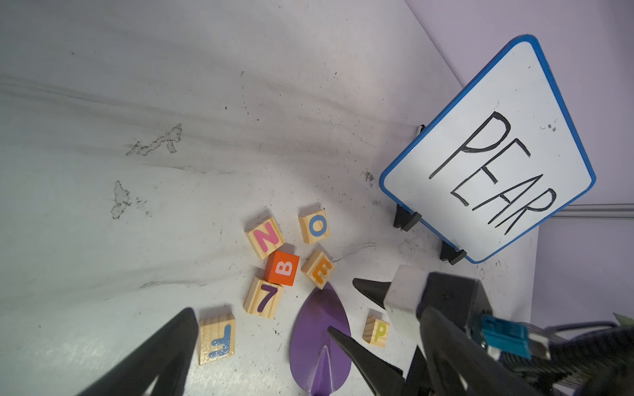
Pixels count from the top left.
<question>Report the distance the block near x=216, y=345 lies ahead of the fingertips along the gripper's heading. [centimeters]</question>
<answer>Close to 5.5 centimeters.</answer>
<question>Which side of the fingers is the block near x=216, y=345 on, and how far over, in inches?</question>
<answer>Roughly 3.3 inches to the left for the block near x=216, y=345.</answer>
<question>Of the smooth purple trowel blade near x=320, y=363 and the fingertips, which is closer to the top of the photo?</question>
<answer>The fingertips are closer to the top edge than the smooth purple trowel blade near x=320, y=363.</answer>
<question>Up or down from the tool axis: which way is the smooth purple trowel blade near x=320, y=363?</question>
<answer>In the end effector's frame, the vertical direction toward the smooth purple trowel blade near x=320, y=363 is down.</answer>
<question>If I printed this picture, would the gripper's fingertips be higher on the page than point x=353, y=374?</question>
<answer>Yes.</answer>
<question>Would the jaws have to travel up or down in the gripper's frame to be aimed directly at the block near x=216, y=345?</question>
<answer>In the gripper's frame, pointing straight at the block near x=216, y=345 requires the gripper to move down.</answer>
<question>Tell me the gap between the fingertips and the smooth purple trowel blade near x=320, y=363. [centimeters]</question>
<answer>Close to 17.9 centimeters.</answer>
